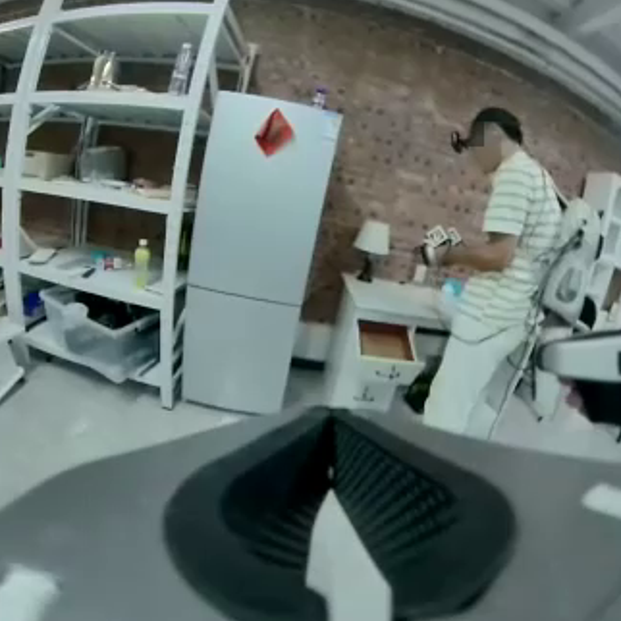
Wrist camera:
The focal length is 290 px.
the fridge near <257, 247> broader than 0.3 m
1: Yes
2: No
1
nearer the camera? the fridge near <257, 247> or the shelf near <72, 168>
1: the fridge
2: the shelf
1
